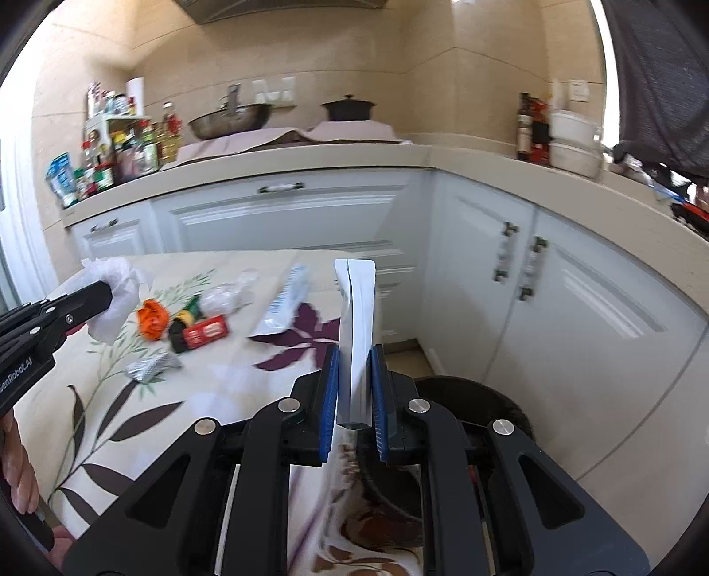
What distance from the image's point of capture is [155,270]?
425mm

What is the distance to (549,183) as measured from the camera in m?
0.300

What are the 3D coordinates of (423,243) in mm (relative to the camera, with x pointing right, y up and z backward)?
(210, 130, -820)

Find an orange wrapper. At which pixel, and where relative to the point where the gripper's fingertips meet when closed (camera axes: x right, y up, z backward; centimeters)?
(153, 321), offset (-23.8, -0.5, -12.4)

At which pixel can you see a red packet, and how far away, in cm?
(205, 332), 25.5 cm

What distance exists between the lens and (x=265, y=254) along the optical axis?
470mm

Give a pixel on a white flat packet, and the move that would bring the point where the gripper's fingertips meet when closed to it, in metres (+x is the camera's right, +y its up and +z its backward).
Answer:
(356, 319), offset (-0.001, 0.021, 0.001)

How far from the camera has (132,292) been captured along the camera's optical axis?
12.8 centimetres

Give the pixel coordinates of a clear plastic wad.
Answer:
(231, 292)

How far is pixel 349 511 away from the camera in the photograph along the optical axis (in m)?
0.321

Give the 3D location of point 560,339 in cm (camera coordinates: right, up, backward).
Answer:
(32.8, -8.5, -34.2)

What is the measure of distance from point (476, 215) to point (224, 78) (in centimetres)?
117.0

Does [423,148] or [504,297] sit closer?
[504,297]

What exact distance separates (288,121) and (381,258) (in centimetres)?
75.8

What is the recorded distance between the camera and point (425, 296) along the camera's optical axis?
88.9 centimetres

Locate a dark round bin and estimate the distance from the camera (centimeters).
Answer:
[479,398], 41.1 centimeters

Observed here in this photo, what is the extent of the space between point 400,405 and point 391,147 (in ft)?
2.250

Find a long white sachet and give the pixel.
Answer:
(286, 305)

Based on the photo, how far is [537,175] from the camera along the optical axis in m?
0.321

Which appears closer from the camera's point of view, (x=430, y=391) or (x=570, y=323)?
(x=570, y=323)

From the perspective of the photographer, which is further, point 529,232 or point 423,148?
point 423,148

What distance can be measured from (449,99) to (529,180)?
56.3 centimetres

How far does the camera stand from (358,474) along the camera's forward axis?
0.983ft
